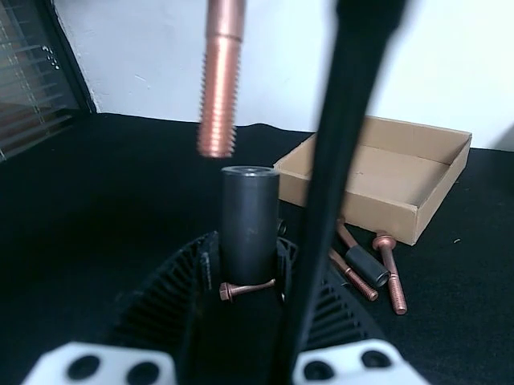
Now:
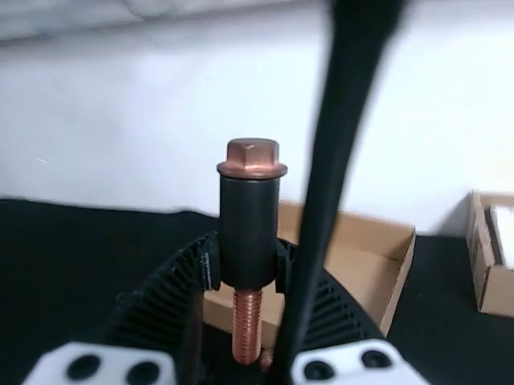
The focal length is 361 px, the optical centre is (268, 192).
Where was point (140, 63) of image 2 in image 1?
out of view
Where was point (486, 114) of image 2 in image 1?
out of view
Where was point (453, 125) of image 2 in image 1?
out of view
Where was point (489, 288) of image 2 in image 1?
out of view
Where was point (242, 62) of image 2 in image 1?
out of view
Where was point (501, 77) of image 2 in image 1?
out of view
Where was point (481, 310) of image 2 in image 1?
out of view
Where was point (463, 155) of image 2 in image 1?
out of view
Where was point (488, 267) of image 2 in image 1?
out of view
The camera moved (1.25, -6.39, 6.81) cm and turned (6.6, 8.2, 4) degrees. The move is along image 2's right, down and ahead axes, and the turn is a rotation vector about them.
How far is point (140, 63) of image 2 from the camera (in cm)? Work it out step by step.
Match in image 1: out of view, so can't triangulate
Estimated depth ≈ 45.6 cm
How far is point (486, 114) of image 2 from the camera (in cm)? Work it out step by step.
Match in image 1: out of view, so can't triangulate
Estimated depth ≈ 35.1 cm
